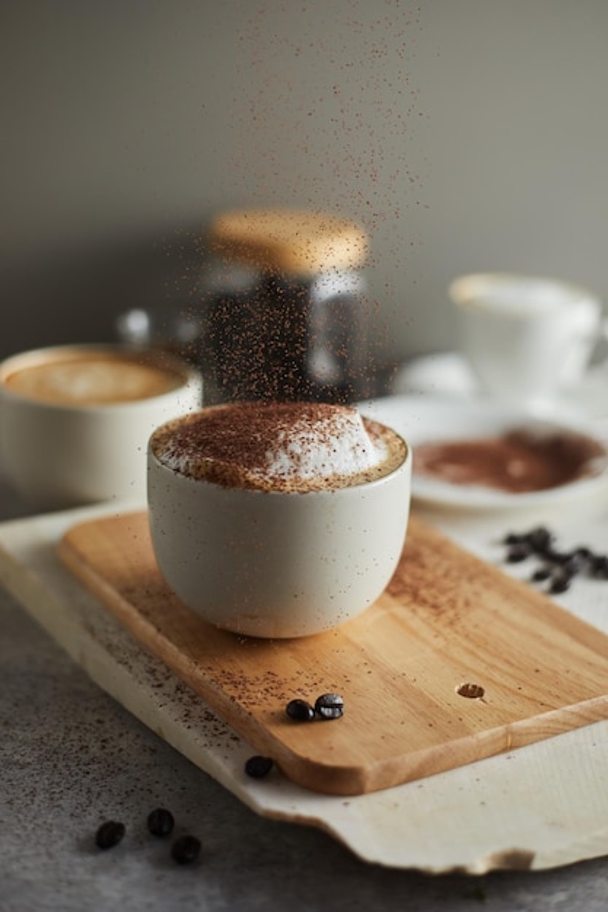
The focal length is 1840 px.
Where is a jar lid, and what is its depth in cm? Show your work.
Position in the image: (289, 241)
Edges: (210, 233), (366, 248)
Size in pixels = sqrt((366 - 210)^2 + (248 - 233)^2) = 157 px
Physical size: about 8.6 cm
Distance = focal length * physical size / size in pixels = 1840 * 8.6 / 157 = 100.8 cm
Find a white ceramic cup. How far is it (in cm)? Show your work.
Position in the image: (276, 549)
Edges: (153, 547), (401, 549)
Size in pixels = sqrt((401 - 153)^2 + (549 - 547)^2) = 248 px
Physical size: about 9.7 cm
Distance = focal length * physical size / size in pixels = 1840 * 9.7 / 248 = 72.0 cm
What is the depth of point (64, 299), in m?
1.165
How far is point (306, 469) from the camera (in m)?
0.723
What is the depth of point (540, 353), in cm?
112.2
